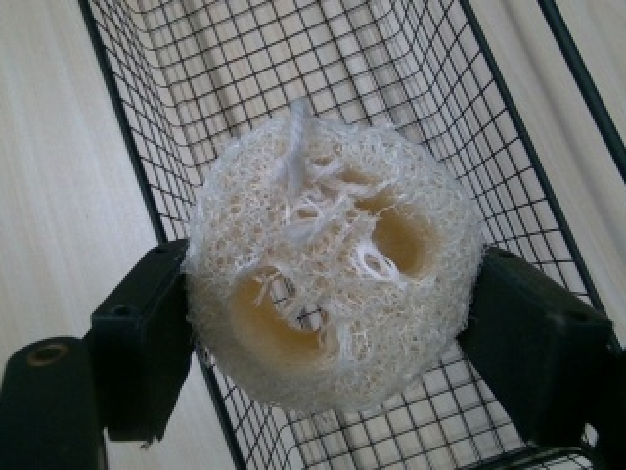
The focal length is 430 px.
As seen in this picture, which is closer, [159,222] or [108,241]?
[159,222]

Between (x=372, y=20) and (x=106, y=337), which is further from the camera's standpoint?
(x=372, y=20)

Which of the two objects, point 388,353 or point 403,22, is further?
point 403,22

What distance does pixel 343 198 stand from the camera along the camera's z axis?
7.1 cm

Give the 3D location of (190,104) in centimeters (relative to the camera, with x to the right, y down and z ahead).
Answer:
(-7.4, -7.8, 25.2)

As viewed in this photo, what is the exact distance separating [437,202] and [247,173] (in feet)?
0.104

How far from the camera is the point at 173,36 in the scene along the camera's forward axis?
0.254 meters

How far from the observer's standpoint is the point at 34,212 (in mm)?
252

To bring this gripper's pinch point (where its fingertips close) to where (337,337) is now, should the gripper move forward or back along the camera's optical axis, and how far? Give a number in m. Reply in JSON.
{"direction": "back", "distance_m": 0.039}

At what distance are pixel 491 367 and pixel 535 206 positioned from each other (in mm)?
181

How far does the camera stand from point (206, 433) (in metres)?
0.238

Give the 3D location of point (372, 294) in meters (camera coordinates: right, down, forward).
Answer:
(0.010, 0.010, 0.072)

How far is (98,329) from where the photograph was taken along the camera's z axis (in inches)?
2.51

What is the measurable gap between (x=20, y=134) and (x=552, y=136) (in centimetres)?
31.6

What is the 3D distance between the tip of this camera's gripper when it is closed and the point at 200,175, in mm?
158

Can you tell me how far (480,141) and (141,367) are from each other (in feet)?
0.737

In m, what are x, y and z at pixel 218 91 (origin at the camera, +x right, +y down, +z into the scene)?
(-0.057, -0.086, 0.251)

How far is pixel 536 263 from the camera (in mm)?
235

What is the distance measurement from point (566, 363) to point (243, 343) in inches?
2.03

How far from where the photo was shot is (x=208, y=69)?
0.827 feet

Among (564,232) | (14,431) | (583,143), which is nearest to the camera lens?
(14,431)

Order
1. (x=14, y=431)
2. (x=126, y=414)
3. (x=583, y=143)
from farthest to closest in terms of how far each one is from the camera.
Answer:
(x=583, y=143) > (x=126, y=414) > (x=14, y=431)

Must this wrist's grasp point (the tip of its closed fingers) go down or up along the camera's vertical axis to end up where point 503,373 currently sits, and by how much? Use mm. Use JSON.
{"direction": "down", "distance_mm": 19}

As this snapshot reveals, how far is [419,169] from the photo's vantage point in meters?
0.071

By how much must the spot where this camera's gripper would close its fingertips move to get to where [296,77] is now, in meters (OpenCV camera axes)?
(-0.011, -0.099, 0.136)

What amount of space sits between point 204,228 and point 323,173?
2.2 cm

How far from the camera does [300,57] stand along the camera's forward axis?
0.820ft
